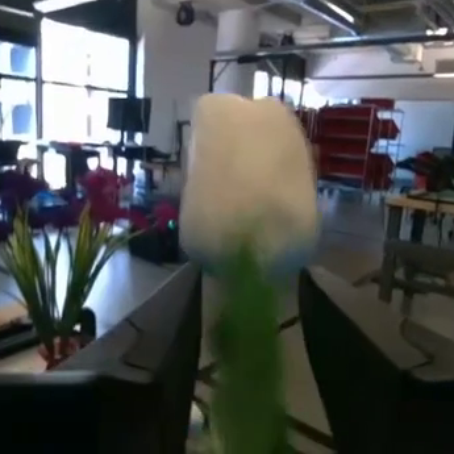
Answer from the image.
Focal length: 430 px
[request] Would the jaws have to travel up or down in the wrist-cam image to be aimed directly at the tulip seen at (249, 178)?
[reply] up
